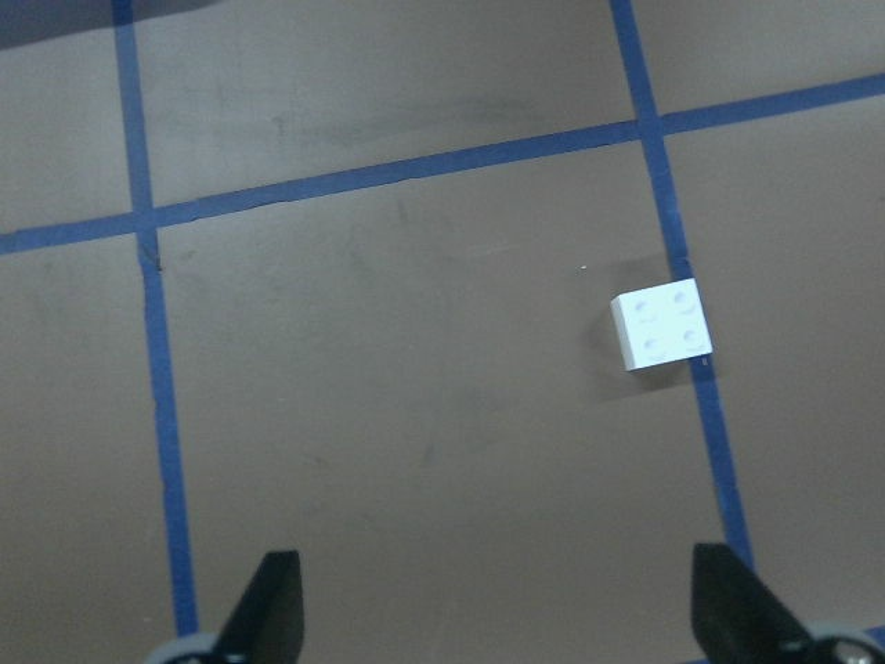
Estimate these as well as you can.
The displacement from the fingertips to the block at 658,318 in the end-effector frame is 76 mm to the right, 54 mm up and 112 mm forward.
